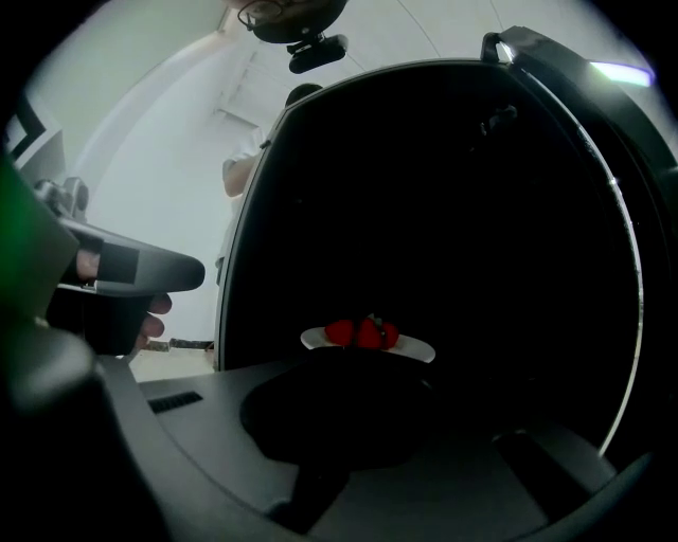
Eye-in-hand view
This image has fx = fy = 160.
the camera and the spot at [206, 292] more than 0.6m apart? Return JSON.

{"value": true}

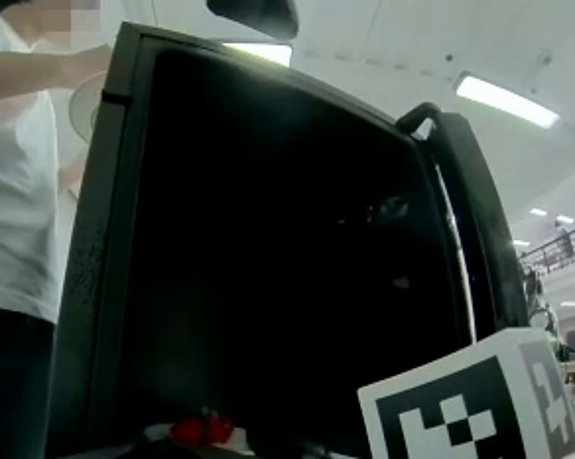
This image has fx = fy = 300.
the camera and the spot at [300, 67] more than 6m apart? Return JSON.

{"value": false}

